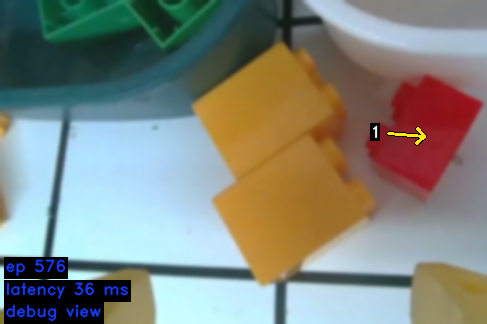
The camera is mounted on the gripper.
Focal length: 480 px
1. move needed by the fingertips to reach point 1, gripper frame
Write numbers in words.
right by forty-four millimetres, up by three millimetres and forward by fifty-nine millimetres
